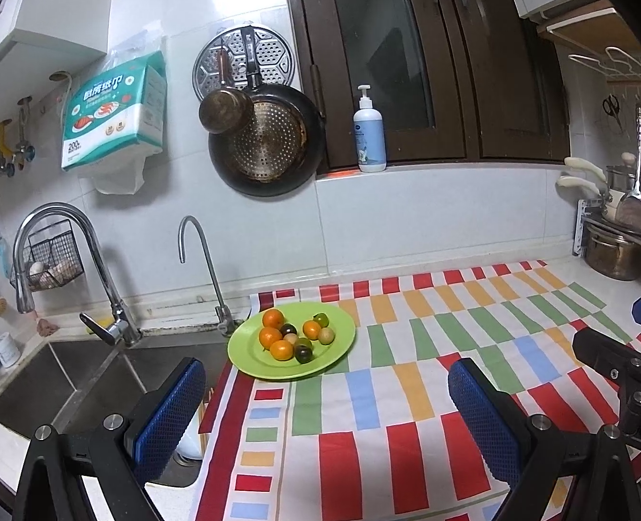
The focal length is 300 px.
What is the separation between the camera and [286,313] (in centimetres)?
57.1

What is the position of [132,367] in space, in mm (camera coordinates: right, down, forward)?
(-402, 220, 504)

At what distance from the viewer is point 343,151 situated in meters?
0.624

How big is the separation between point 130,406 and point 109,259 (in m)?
0.405

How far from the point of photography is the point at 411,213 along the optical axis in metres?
0.607

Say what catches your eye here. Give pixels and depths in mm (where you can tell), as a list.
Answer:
- green plate (254, 360): 445 mm
- striped cloth (378, 406): 334 mm
- pump bottle (370, 135): 553 mm
- steel sink (67, 382)

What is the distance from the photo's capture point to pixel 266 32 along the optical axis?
0.462 meters

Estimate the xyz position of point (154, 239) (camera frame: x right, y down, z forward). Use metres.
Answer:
(-0.389, -0.053, 0.611)

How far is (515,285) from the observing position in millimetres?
547

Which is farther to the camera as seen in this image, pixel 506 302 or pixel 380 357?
pixel 506 302

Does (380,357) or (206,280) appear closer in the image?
(380,357)

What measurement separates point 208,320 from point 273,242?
23.2 cm

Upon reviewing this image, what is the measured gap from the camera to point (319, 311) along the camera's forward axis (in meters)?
0.558

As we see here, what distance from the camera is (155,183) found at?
56.5 centimetres

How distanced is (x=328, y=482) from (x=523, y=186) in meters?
0.726

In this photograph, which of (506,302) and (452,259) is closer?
(506,302)

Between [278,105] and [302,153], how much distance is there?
10.2cm

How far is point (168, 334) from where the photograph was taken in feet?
1.992
